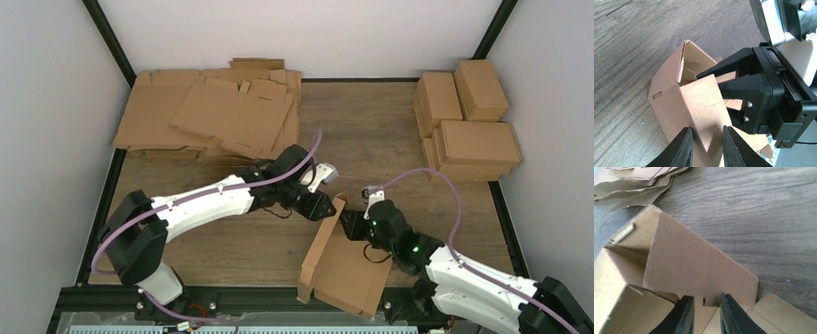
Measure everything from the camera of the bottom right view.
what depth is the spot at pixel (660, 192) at roughly 28.5 centimetres
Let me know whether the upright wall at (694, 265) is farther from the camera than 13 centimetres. no
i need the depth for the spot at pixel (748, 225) roughly 18.0 centimetres
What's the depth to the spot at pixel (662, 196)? roughly 30.4 centimetres
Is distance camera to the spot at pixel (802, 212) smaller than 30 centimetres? yes
